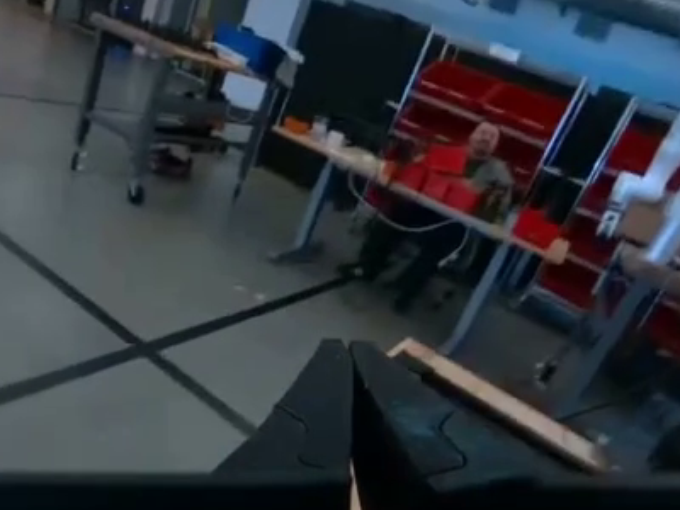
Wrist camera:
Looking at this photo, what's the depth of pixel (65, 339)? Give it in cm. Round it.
The depth is 202 cm.
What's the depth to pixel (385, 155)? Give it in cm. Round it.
Roughly 343 cm from the viewpoint.
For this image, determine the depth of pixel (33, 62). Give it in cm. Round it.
Approximately 559 cm.
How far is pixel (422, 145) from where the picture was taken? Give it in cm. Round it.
About 330 cm from the camera.
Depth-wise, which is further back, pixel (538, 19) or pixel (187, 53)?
The more distant is pixel (538, 19).
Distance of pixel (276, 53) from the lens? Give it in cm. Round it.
364 cm from the camera.
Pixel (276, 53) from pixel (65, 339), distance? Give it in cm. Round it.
Roughly 239 cm in a straight line.
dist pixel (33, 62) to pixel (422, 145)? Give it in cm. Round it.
Roughly 456 cm in a straight line.
